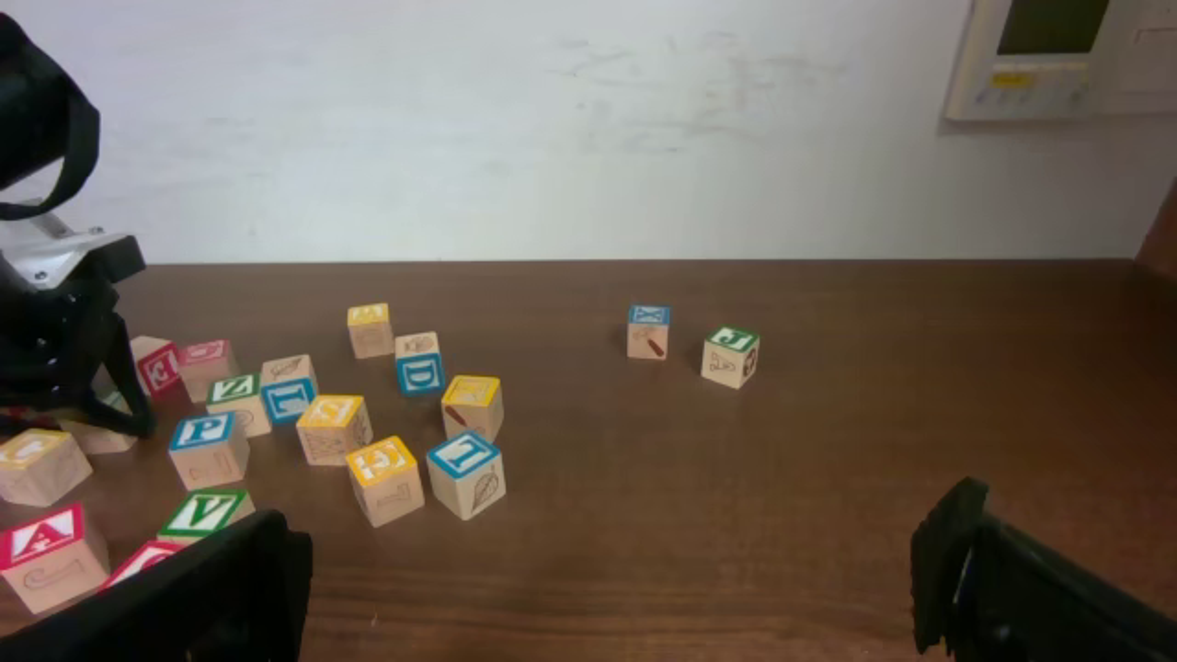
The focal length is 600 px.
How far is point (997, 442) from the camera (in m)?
0.374
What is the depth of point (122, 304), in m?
0.558
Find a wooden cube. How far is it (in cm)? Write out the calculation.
Position in the image: (468, 477)
Endpoints: (434, 495), (499, 452)
Span in the image = sqrt((499 - 434)^2 + (495 - 452)^2) = 78 px
True span ≈ 4.3 cm
Distance = focal length * true span / span in the image = 600 * 4.3 / 78 = 33.1 cm
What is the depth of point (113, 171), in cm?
59.3
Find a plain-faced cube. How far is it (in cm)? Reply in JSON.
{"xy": [210, 444], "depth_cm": 33.6}
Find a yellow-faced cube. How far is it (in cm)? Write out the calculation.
Position in the image: (333, 423)
Endpoints: (334, 396), (334, 464)
Span in the image = 464 - 396 = 68 px
True span ≈ 4.1 cm
Distance = focal length * true span / span in the image = 600 * 4.1 / 68 = 36.2 cm
